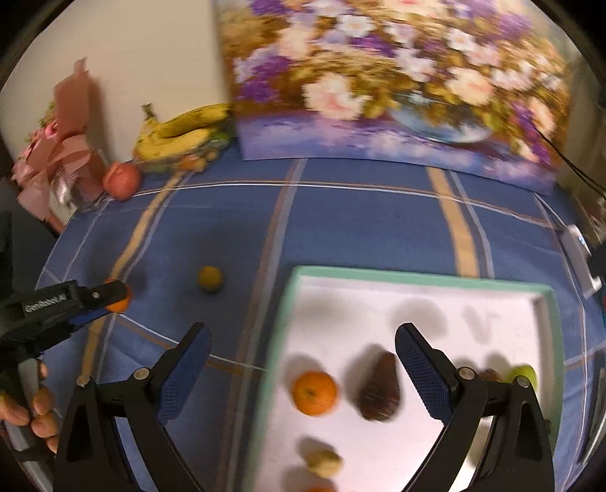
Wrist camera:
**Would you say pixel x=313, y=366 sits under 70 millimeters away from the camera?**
No.

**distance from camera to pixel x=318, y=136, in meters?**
0.301 meters.

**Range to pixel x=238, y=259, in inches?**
9.4 inches.

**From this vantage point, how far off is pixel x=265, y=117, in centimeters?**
29.2 centimeters.

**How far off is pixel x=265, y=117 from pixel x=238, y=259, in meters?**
0.215 meters.

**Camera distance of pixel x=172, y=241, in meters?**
0.269 meters.

